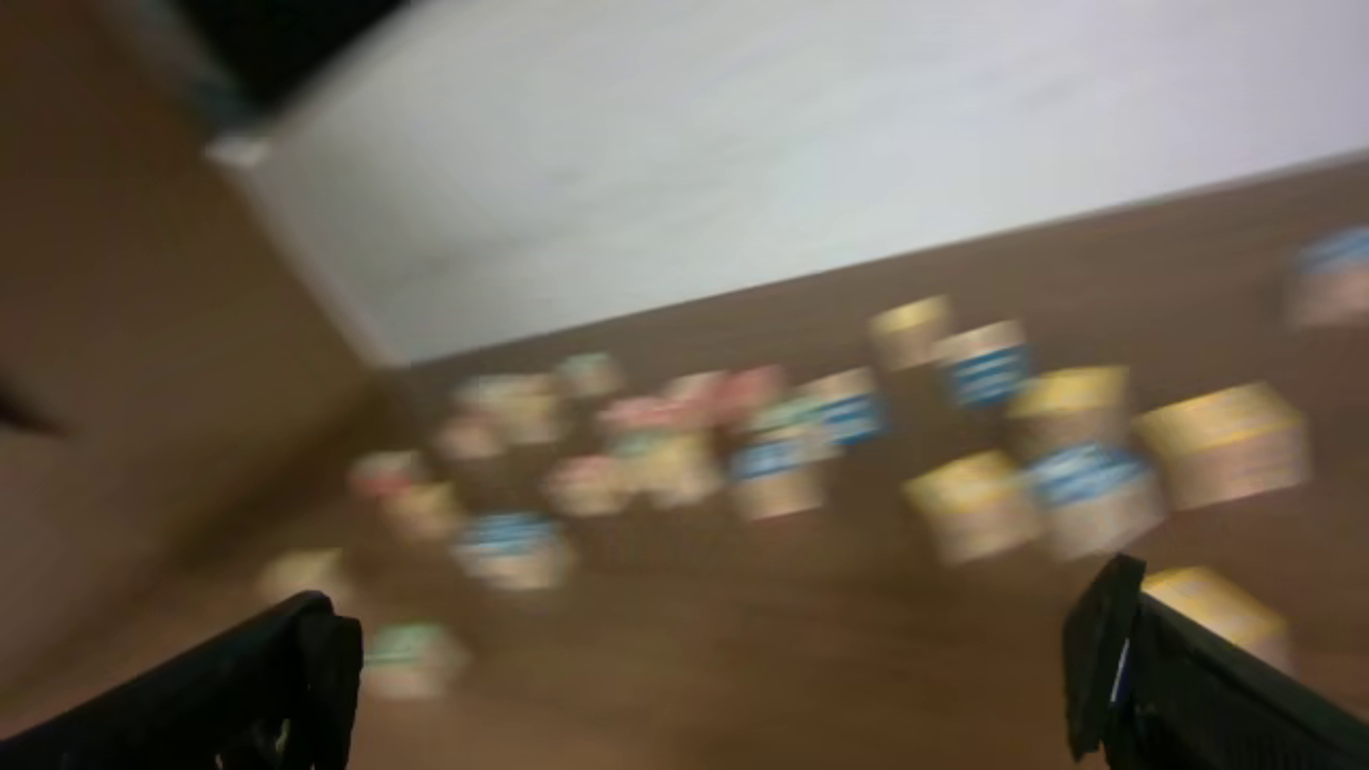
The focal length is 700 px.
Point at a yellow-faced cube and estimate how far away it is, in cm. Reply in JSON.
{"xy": [1224, 437], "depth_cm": 27.1}
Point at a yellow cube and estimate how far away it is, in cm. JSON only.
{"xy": [972, 499], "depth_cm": 30.4}
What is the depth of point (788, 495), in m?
0.40
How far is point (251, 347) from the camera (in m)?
0.97
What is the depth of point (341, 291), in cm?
107.5
